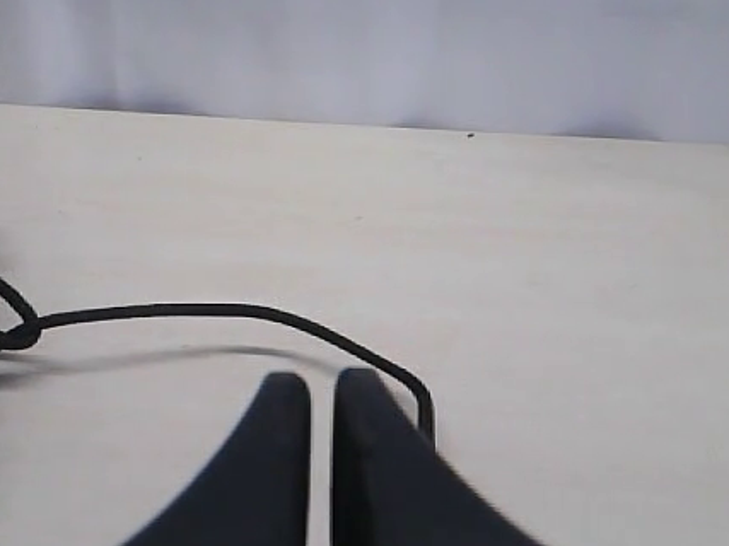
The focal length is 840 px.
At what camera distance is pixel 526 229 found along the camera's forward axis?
23.37 inches

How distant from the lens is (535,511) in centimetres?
37.9

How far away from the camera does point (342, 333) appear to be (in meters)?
0.472

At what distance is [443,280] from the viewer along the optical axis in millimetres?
527

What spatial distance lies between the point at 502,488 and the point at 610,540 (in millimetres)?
47

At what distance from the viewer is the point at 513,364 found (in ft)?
1.521

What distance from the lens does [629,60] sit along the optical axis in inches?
27.70

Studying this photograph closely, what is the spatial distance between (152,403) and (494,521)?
1.158 feet

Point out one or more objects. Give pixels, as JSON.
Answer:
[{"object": "cord", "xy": [195, 311]}]

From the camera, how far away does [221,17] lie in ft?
2.197

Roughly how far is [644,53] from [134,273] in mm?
453

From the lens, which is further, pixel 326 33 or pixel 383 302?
pixel 326 33

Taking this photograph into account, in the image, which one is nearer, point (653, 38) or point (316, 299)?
point (316, 299)

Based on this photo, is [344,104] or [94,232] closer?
[94,232]

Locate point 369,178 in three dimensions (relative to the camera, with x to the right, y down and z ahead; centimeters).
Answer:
(0.4, -7.2, 63.8)

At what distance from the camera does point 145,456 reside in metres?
0.382

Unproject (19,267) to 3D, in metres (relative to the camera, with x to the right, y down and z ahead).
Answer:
(-0.207, -0.003, 0.493)

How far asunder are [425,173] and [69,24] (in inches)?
12.45
